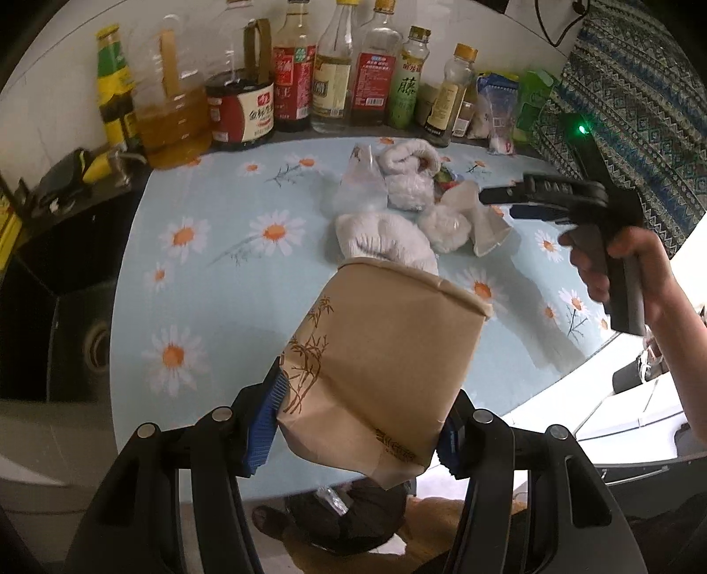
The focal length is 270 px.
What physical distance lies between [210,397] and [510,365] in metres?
0.269

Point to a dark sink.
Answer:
(58,309)

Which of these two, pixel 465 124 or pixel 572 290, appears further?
pixel 465 124

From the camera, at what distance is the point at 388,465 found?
0.254 ft

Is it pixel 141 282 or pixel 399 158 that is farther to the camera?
pixel 399 158

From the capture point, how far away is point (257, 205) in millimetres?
284

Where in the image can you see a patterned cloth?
(641, 102)

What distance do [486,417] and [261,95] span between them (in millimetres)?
406

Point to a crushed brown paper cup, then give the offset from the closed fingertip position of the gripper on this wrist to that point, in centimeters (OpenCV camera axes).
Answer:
(380, 367), offset (0.8, -1.4, -5.4)

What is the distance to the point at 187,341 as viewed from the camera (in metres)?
0.198

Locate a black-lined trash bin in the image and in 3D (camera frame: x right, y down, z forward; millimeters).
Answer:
(354, 521), at (-1, 479, 430)

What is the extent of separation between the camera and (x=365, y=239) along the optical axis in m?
0.229

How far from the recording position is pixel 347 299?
3.51 inches

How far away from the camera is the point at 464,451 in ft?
0.217

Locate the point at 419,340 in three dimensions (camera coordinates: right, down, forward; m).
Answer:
(0.018, 0.012, 0.073)

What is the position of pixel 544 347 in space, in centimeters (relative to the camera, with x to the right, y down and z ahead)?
(21.0, 5.8, 24.6)

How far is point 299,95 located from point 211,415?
0.420 metres

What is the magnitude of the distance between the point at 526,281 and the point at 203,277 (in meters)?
0.358

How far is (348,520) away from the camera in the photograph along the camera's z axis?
1.421 feet

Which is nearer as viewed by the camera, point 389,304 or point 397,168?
point 389,304

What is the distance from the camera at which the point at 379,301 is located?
0.268ft
